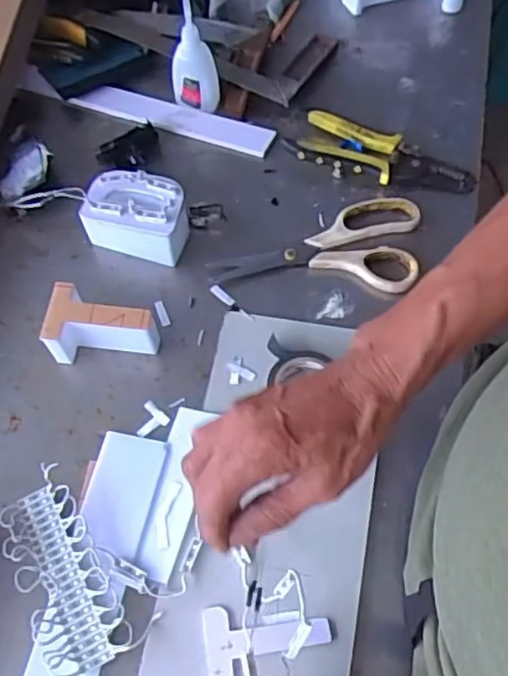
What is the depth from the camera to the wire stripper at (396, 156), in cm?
59.7
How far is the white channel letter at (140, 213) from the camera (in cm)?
56.4
